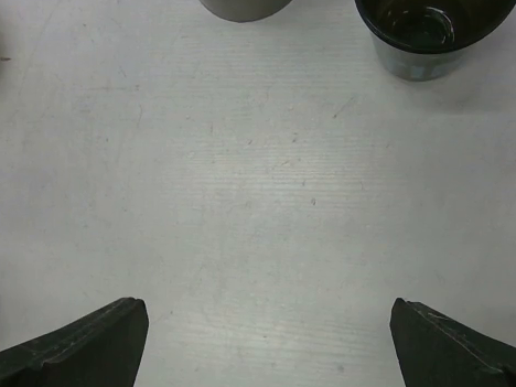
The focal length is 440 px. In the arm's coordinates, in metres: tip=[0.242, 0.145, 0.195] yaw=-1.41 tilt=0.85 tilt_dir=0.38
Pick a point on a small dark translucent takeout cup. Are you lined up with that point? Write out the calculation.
Small dark translucent takeout cup: at (422, 17)
Going straight down, the gripper lands at: (325, 246)
Gap right in the picture ≈ 0.069 m
Gap up in the picture ≈ 0.164 m
Picture right, in the arm's axes = (cos(yaw), sin(yaw)) = (cos(-1.41), sin(-1.41)) = (0.160, -0.987)
Picture up, in the arm's axes = (-sin(yaw), cos(yaw)) = (0.987, 0.160)
Move = gap right · picture right + gap up · picture up = 0.069 · (0.160, -0.987) + 0.164 · (0.987, 0.160) = (0.173, -0.042) m
Goal = tip + move = (0.242, 0.145) + (0.173, -0.042) = (0.415, 0.103) m
Length of the move = √(0.173² + (-0.042)²) = 0.178 m
Lined up (within 0.02 m)? 0.178 ≥ 0.02, so no
